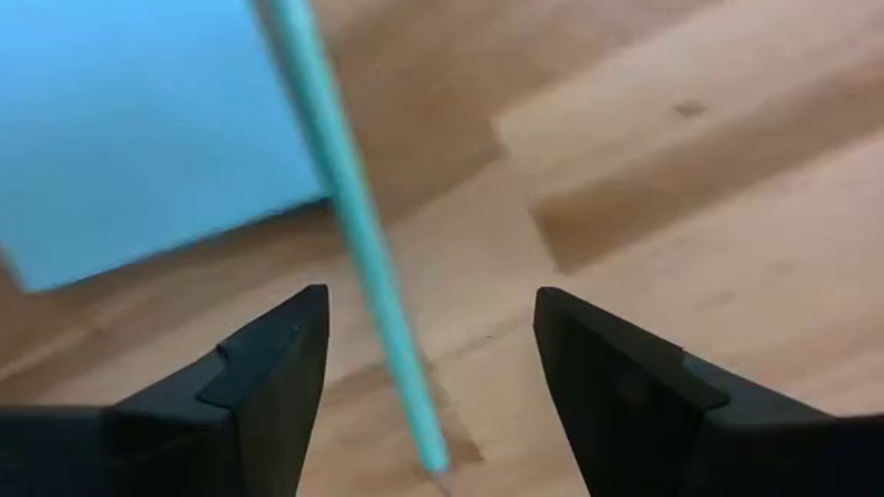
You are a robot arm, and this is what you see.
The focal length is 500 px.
Quick one: in the hand's frame, is the thin teal pen seen at (347, 206) up or down from the tool line, and how far? Answer in centimeters.

up 2 centimeters

My fingers vs the thin teal pen seen at (347, 206): how far apart, left to right? Answer in centimeters.

left 2 centimeters

Would the hand remain short of the thin teal pen seen at (347, 206) following a 4 centimeters forward move along its axis?

no

